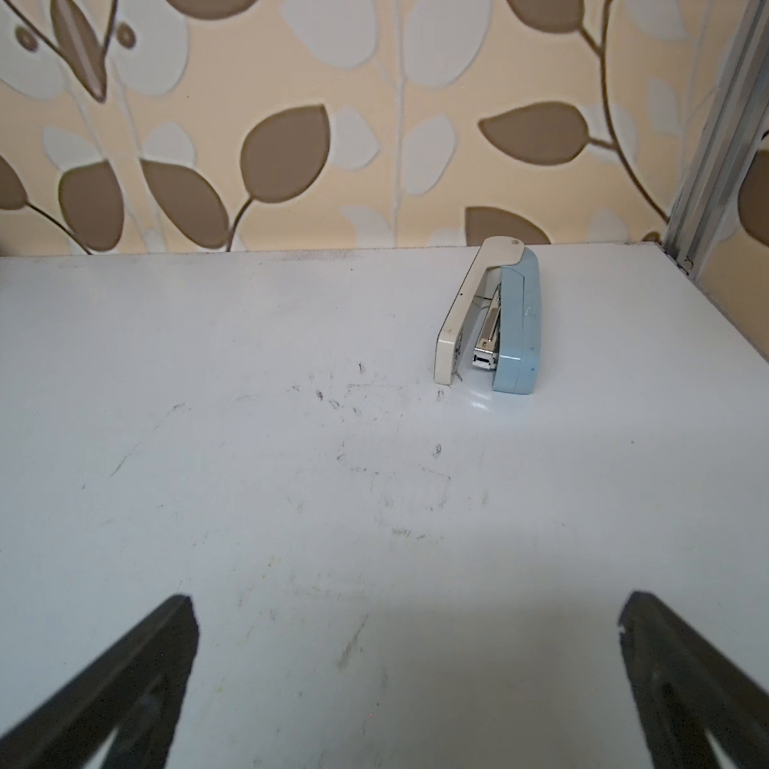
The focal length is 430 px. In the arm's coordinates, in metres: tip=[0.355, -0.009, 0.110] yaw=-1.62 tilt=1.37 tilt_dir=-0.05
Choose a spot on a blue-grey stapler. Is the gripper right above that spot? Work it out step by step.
Blue-grey stapler: pixel (498, 289)
Where the gripper would land: (405, 753)
Gap right in the image: about 0.074 m
Gap up in the image: about 0.252 m
Image right, in the arm's axes = (cos(yaw), sin(yaw)) = (cos(-1.62), sin(-1.62)) = (-0.049, -0.999)
Image up, in the arm's axes = (-sin(yaw), cos(yaw)) = (0.999, -0.049)
Move = gap right * image right + gap up * image up = 0.074 * (-0.049, -0.999) + 0.252 * (0.999, -0.049) = (0.248, -0.086) m
Goal = tip + move = (0.355, -0.009) + (0.248, -0.086) = (0.603, -0.095) m
Distance to move = sqrt(0.248^2 + (-0.086)^2) = 0.262 m
Lined up (within 0.02 m)? 0.262 >= 0.02, so no
